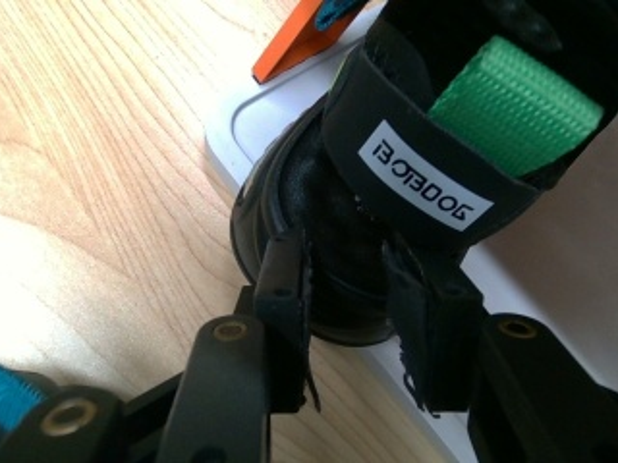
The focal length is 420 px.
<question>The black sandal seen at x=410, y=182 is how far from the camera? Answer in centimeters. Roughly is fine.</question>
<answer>8 centimeters</answer>
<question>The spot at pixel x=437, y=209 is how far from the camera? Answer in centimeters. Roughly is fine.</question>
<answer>8 centimeters</answer>
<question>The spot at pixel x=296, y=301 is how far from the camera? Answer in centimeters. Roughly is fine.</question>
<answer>7 centimeters</answer>
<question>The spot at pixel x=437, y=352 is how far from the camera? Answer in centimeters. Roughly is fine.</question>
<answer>7 centimeters</answer>
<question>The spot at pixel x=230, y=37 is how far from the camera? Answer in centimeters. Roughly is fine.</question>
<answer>17 centimeters</answer>
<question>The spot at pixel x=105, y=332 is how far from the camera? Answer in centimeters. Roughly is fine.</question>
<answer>13 centimeters</answer>
